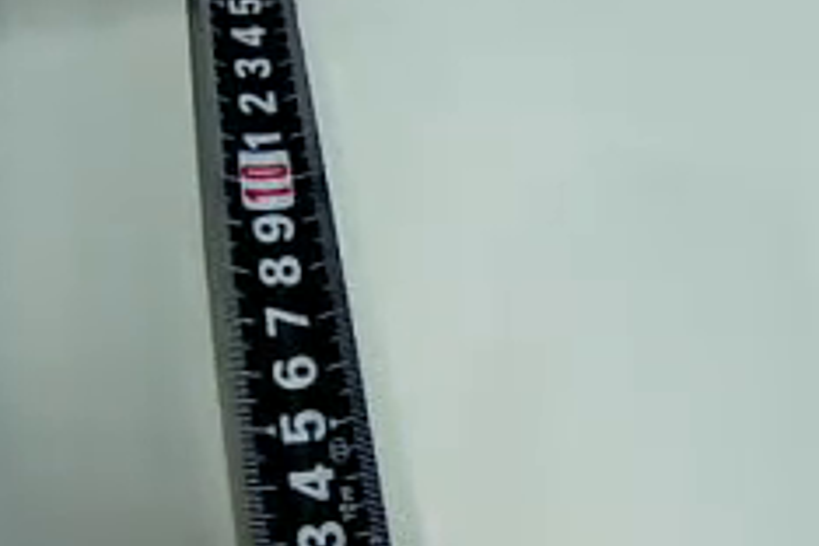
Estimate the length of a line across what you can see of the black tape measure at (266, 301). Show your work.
Actual size ≈ 2.3 cm
Endpoints: (220, 309), (344, 288)
Size in pixels = √((344 - 220)² + (309 - 288)²) = 126 px
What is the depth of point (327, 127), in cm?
16.3
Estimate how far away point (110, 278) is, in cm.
15.2
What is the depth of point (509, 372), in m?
0.142
